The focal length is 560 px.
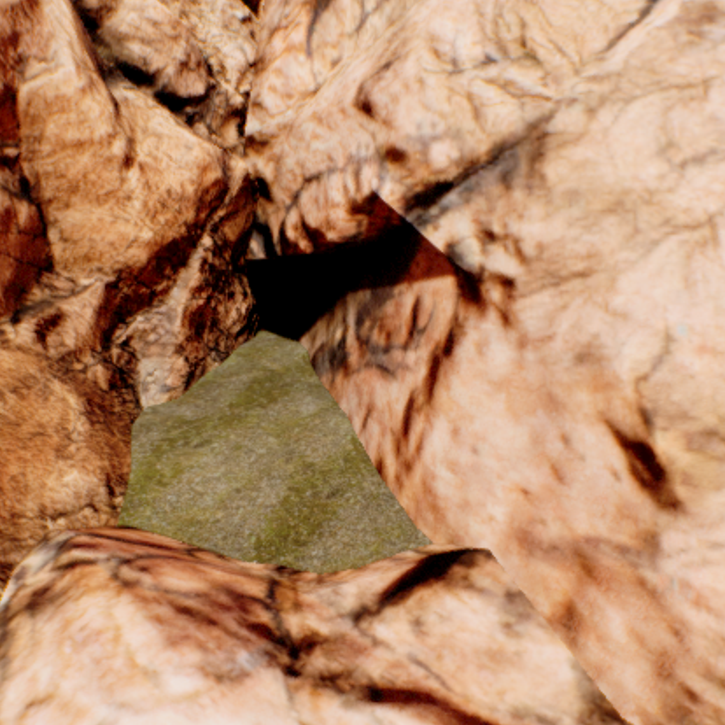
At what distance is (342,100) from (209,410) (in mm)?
6811

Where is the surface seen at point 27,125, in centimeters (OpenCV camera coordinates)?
(-511, -353, 880)

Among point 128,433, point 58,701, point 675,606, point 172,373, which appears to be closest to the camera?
point 58,701

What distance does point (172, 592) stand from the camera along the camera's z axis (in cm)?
707

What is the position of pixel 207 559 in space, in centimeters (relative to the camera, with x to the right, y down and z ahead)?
(-248, 315, 846)

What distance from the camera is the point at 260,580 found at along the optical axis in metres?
7.90

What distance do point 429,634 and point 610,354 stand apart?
4.44 m

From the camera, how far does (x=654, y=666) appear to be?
6.35 metres

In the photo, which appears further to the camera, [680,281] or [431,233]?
[431,233]

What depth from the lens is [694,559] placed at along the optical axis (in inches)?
250

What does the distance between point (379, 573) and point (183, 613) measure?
292 centimetres

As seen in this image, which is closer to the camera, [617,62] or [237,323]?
[617,62]

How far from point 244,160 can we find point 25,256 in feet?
19.0

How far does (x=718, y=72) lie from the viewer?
9.02 meters

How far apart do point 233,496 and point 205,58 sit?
9.20 meters

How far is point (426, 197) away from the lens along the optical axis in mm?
10085

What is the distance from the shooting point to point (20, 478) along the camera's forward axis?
7.89m

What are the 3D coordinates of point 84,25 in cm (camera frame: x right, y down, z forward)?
(-492, -583, 1054)

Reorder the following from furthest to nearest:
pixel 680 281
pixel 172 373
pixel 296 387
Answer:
pixel 296 387
pixel 172 373
pixel 680 281

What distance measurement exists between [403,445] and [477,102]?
18.7ft

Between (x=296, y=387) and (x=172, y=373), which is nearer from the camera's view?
(x=172, y=373)

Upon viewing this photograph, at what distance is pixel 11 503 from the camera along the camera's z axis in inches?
299

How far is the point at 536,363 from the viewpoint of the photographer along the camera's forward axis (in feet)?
27.2
